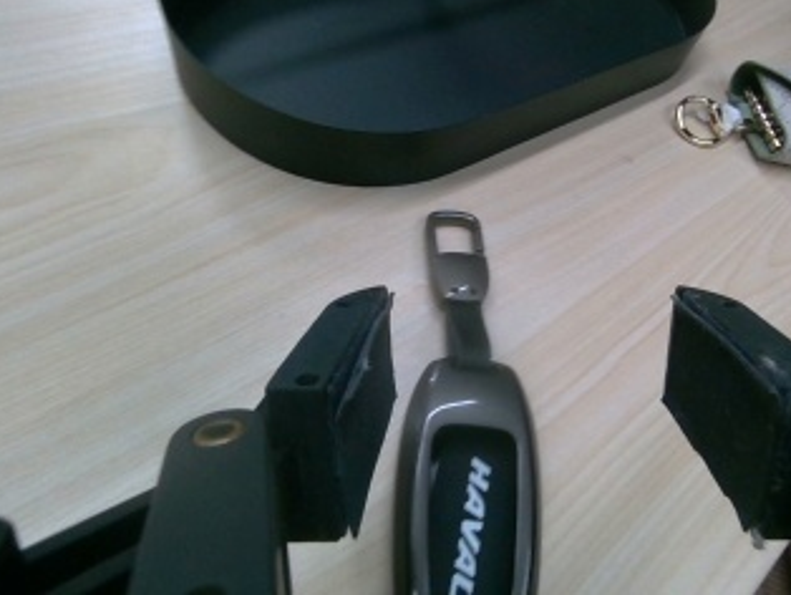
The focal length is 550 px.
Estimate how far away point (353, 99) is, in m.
0.237
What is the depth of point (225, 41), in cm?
23.4
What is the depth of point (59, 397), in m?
0.152
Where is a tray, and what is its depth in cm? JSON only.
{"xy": [449, 142], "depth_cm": 21.0}
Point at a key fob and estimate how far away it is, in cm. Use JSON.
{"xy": [467, 482], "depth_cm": 14.9}
